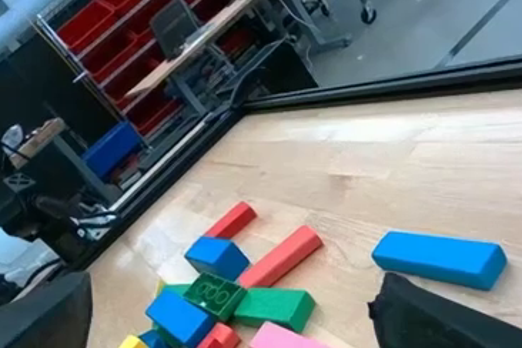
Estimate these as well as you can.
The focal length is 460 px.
(1) What's the distance to the green block near x=278, y=305 from the camera position?
A. 0.154 metres B. 0.335 metres
Solution: B.
(2) What's the distance to the long red block near x=263, y=274 from the camera position?
A. 0.766 metres B. 0.378 metres
Solution: B.
(3) What's the distance to the blue block near x=452, y=260 from the camera position?
A. 0.265 metres B. 0.138 metres C. 0.037 metres D. 0.072 metres
Solution: A.
(4) Move the jaws to point at the green block near x=278, y=305: how far each way?
A. 0.051 metres left, 0.126 metres up B. 0.051 metres left, 0.126 metres down C. 0.051 metres right, 0.126 metres up D. 0.051 metres right, 0.126 metres down
Solution: D.
(5) Left or right: where is the blue block near x=452, y=260 relative to the jaws?
A. left B. right
Solution: B.
